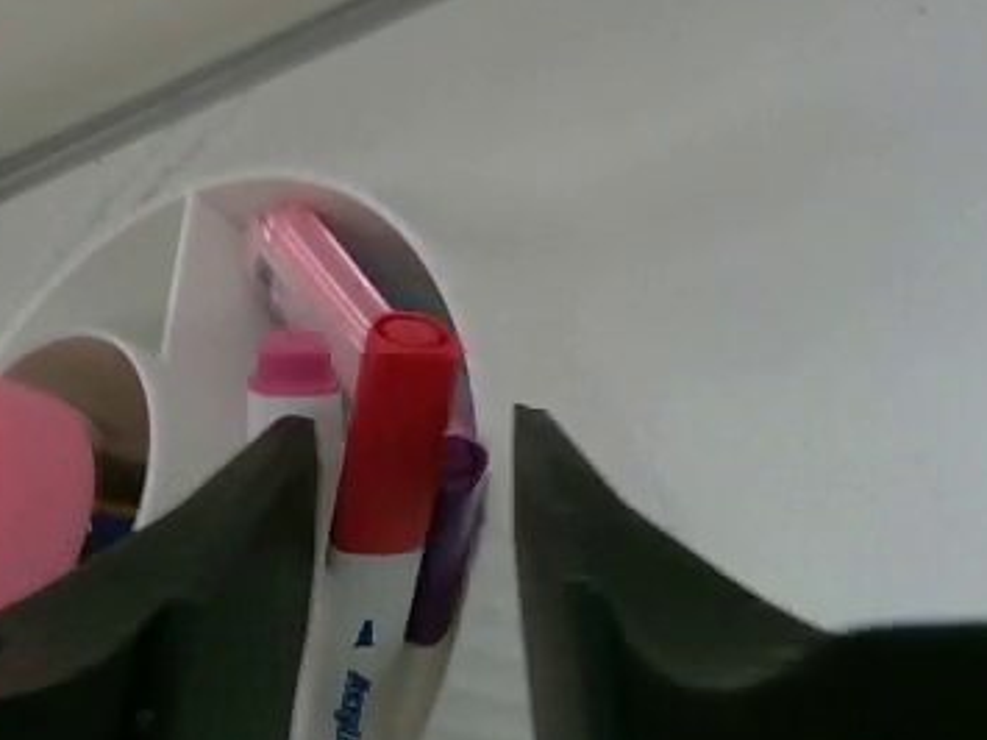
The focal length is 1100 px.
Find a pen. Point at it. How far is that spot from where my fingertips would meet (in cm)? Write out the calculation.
Where the fingertips would meet: at (414, 437), depth ~ 14.9 cm
Pen: at (401, 413), depth ~ 14.3 cm
Forward = object depth - fingertip depth = 14.3 - 14.9 = -0.6 cm
Right of the fingertips ~ -0.1 cm
Down from the fingertips ~ -0.4 cm
Straight-line distance = sqrt(forward**2 + right**2 + down**2) = sqrt((-0.6)**2 + (-0.1)**2 + (-0.4)**2) = 0.7 cm
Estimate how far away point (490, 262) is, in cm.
30.0
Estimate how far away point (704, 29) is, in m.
0.29
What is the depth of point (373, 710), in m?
0.15
